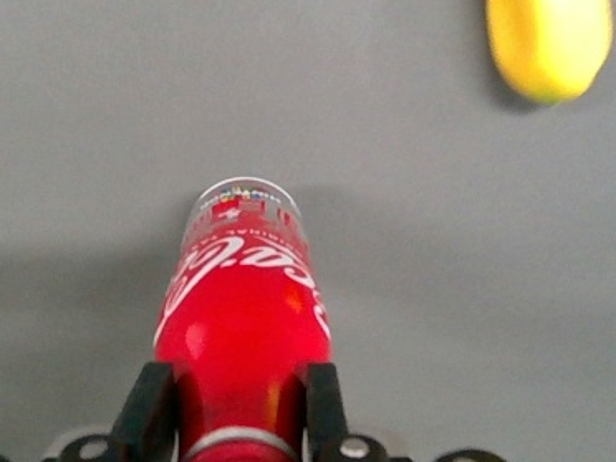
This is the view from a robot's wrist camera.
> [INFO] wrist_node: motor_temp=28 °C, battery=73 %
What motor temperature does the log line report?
28 °C
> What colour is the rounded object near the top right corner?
It is bright yellow.
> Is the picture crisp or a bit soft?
The picture is a bit soft and grainy rather than crisp.
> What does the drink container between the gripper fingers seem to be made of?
Metal, probably aluminium
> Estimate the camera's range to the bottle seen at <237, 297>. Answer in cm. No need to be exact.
16
